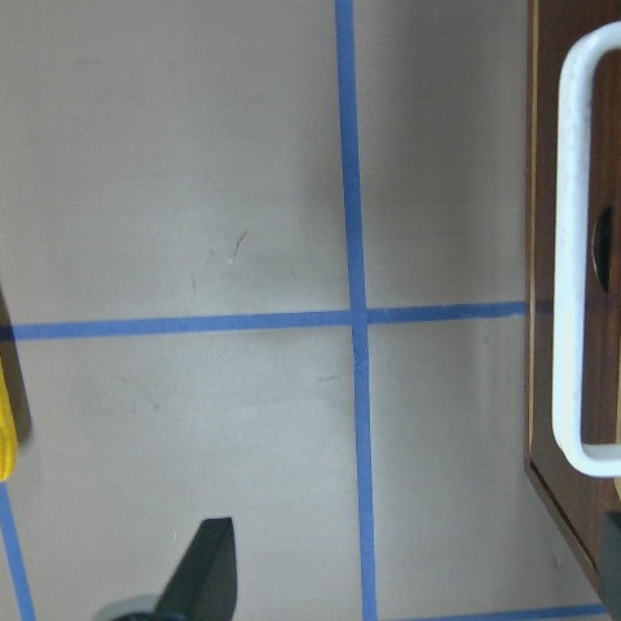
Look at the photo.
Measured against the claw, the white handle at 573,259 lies right.
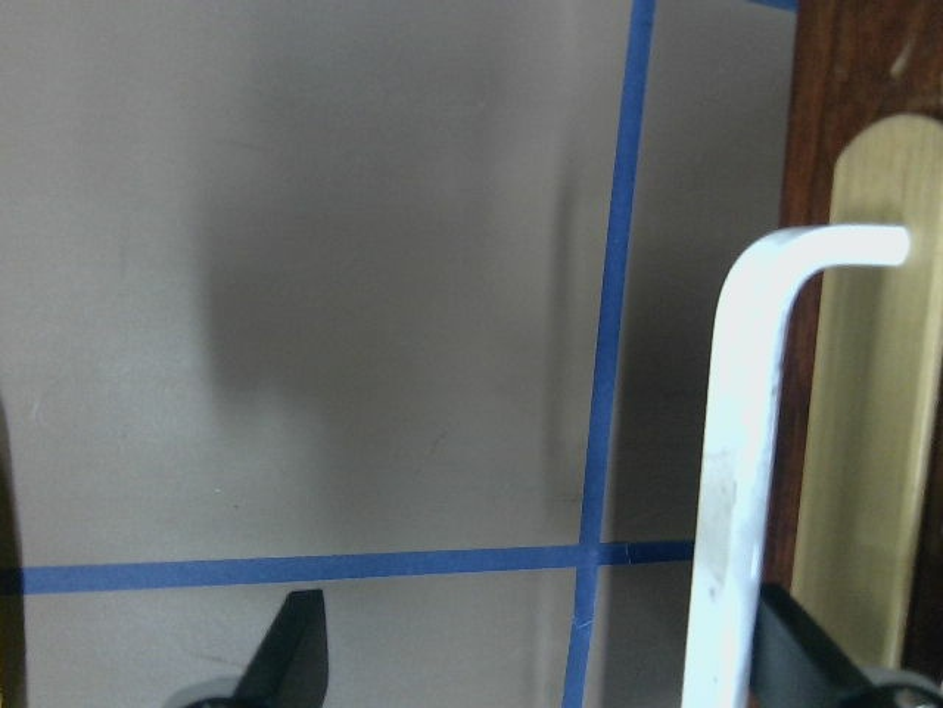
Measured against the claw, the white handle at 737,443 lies right.
